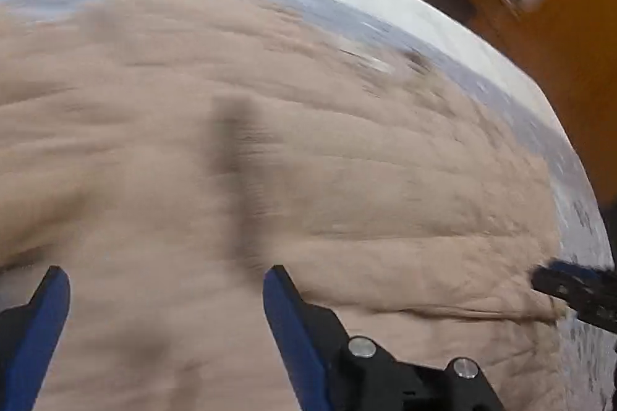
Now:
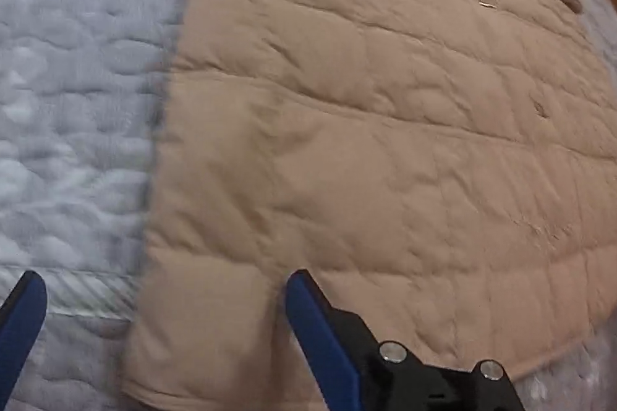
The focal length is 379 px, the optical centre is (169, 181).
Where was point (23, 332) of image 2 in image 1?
on the gripper
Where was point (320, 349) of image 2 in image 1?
on the gripper
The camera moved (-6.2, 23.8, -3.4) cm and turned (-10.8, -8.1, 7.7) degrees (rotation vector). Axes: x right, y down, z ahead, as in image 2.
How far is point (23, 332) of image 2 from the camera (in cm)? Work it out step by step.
Same point in image 1: it moves with the camera, so can't triangulate
Depth ~ 9.3 cm
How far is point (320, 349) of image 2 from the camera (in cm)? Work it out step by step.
Same point in image 1: it moves with the camera, so can't triangulate
Depth ~ 8.7 cm
